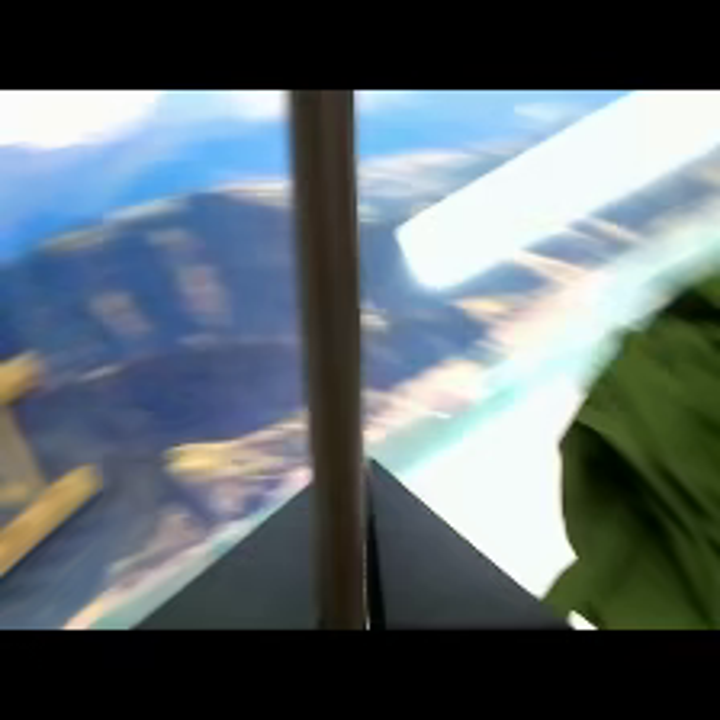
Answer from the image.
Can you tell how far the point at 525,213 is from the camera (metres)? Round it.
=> 0.51 m.
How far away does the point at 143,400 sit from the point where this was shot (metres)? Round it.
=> Depth: 0.51 m.
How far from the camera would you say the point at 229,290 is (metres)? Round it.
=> Somewhere near 0.51 m.
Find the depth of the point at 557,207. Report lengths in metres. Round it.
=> Maybe 0.51 m.
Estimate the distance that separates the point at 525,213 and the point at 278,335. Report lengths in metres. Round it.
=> About 0.18 m apart.
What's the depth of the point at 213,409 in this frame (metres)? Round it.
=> I'd say 0.50 m.
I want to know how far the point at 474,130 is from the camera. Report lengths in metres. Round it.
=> Roughly 0.53 m.
